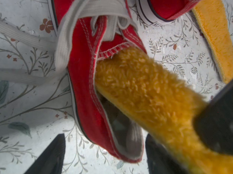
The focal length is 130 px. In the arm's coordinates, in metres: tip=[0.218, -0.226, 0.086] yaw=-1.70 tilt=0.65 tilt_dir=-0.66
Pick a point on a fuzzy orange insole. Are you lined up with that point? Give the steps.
Fuzzy orange insole: at (144, 90)
Where the gripper would land if lowered vertically: (83, 115)
Error right in the picture ≈ 0.016 m
Error up in the picture ≈ 0.036 m
Picture right, in the arm's axes = (cos(yaw), sin(yaw)) = (cos(-1.70), sin(-1.70)) = (-0.129, -0.992)
Picture up, in the arm's axes = (-sin(yaw), cos(yaw)) = (0.992, -0.129)
Move = error right * picture right + error up * picture up = 0.016 * (-0.129, -0.992) + 0.036 * (0.992, -0.129) = (0.034, -0.021) m
New position = tip + move = (0.218, -0.226) + (0.034, -0.021) = (0.252, -0.247) m
Length of the move = sqrt(0.034^2 + (-0.021)^2) = 0.040 m
Lined up (within 0.02 m)? 0.040 >= 0.02, so no
